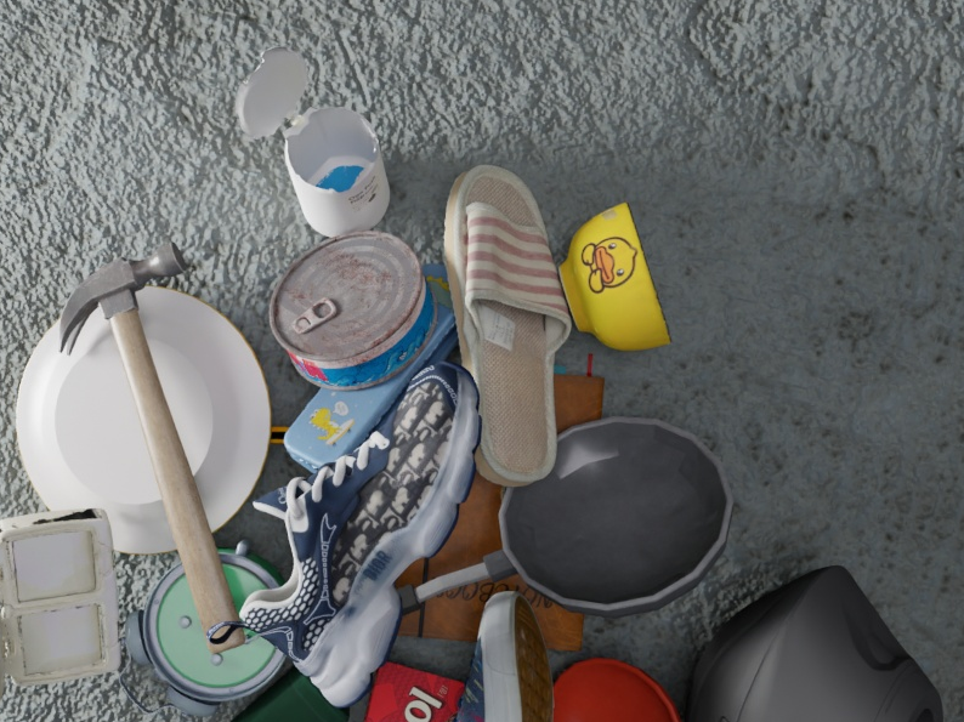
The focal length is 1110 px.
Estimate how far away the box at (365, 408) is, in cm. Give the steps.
Edge pixels: (447, 281), (293, 460)
True size parallel to the image plane: about 19.2 cm
Apparent size = sqrt((447 - 293)^2 + (460 - 281)^2) = 236 px
Depth = focal length * true size / apparent size = 1110 * 19.2 / 236 = 90.3 cm
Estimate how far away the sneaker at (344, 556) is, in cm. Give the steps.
Edge pixels: (460, 366), (300, 674)
True size parallel to the image plane: about 25.7 cm
Apparent size = sqrt((460 - 300)^2 + (674 - 366)^2) = 347 px
Depth = focal length * true size / apparent size = 1110 * 25.7 / 347 = 82.2 cm
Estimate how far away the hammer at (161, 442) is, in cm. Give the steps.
Edge pixels: (146, 258), (211, 652)
True size parallel to the image plane: about 32.3 cm
Apparent size = sqrt((211 - 146)^2 + (652 - 258)^2) = 399 px
Depth = focal length * true size / apparent size = 1110 * 32.3 / 399 = 89.9 cm
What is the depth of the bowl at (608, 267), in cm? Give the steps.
Edge pixels: (596, 214), (640, 350)
True size parallel to the image plane: about 11.5 cm
Apparent size = sqrt((640 - 596)^2 + (350 - 214)^2) = 143 px
Depth = focal length * true size / apparent size = 1110 * 11.5 / 143 = 89.3 cm
